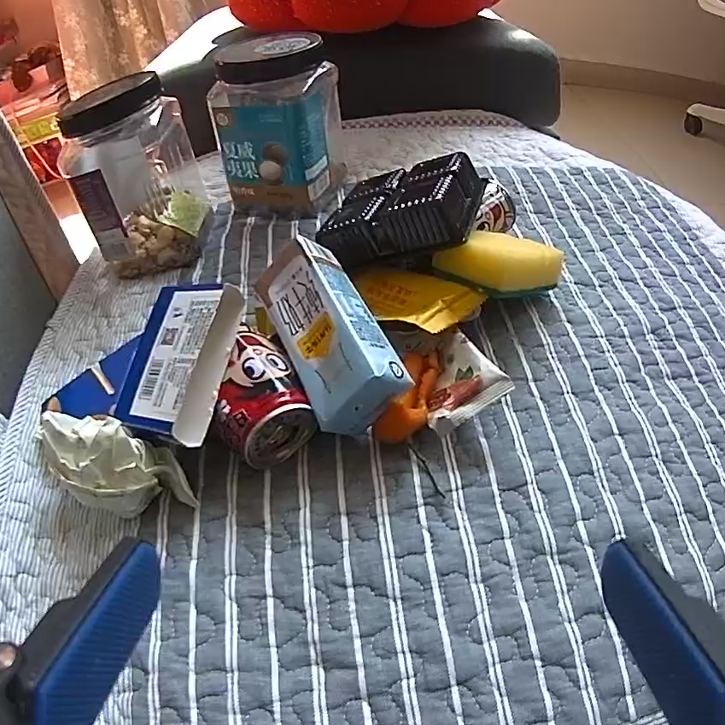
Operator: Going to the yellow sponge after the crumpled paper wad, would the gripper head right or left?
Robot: right
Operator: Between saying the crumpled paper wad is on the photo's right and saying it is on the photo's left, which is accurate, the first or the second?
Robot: the second
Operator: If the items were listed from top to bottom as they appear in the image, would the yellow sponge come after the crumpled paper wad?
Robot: no
